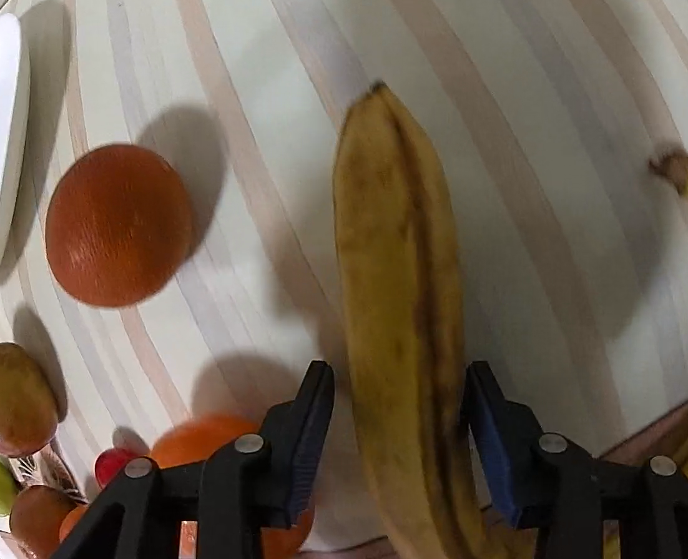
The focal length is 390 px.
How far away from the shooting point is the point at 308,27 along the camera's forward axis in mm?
130

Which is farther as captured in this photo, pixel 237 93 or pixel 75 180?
pixel 237 93

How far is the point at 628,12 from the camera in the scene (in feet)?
0.313

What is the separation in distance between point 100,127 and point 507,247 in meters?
0.204

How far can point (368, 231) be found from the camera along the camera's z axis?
0.319 feet

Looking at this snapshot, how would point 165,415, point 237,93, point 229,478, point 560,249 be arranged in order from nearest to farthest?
1. point 229,478
2. point 560,249
3. point 237,93
4. point 165,415

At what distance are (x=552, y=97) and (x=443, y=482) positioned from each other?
13.5 cm

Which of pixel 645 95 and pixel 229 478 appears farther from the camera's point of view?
pixel 645 95

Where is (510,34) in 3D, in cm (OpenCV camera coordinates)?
(5.9, -9.2, 11.1)

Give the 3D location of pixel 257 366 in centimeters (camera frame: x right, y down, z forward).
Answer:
(-3.6, 3.5, 15.1)

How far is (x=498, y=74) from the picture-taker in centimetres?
11.5

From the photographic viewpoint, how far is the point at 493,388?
91mm

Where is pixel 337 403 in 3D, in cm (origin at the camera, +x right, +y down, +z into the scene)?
(-0.3, 4.9, 14.6)

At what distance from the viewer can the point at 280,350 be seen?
0.147 metres

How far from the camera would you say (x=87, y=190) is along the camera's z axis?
9.5 centimetres

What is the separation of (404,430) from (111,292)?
0.102 m

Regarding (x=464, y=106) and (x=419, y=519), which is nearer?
(x=419, y=519)

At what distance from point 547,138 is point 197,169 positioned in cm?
13.7

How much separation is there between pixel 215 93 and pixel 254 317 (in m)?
0.095

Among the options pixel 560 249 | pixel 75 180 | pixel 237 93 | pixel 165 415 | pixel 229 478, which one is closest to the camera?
pixel 229 478

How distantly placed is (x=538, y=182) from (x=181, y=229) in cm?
12.4

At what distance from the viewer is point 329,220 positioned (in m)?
0.136

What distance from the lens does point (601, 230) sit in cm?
11.2
